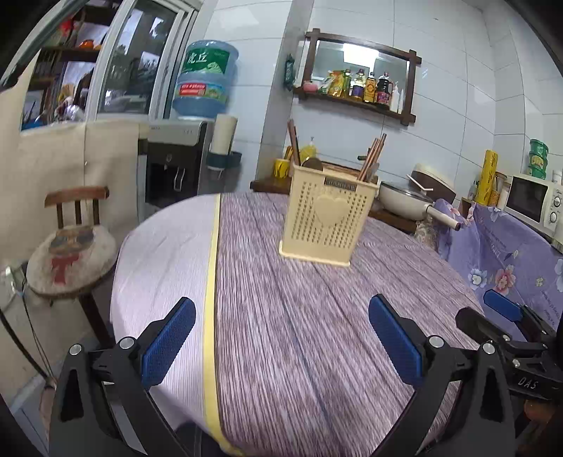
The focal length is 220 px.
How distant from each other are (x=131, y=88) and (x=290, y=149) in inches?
38.65

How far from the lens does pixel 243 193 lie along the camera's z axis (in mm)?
700

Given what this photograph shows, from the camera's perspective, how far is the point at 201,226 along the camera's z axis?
417 mm

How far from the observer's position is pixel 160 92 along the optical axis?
78.7cm

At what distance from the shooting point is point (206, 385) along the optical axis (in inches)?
5.52

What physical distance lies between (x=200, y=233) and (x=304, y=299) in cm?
23.3

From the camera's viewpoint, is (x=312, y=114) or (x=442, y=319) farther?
(x=312, y=114)

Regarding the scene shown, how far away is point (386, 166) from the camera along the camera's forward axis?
1191 mm

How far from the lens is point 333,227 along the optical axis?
1.150 ft

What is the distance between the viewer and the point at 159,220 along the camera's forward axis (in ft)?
1.32

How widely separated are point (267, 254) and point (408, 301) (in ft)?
0.84

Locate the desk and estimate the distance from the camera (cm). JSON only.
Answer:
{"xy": [299, 316], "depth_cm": 24.5}

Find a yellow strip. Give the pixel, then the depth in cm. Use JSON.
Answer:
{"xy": [210, 281], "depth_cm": 27.2}

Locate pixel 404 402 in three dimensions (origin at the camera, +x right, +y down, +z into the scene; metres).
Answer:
(0.120, 0.163, 0.137)

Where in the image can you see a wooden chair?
[70, 253]

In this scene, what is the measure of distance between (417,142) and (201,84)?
4.133ft

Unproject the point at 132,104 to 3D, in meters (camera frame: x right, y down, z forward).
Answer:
(-0.704, -0.619, 0.688)

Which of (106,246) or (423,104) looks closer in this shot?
(106,246)

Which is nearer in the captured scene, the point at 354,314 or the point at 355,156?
the point at 354,314

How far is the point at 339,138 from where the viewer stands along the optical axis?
1211mm
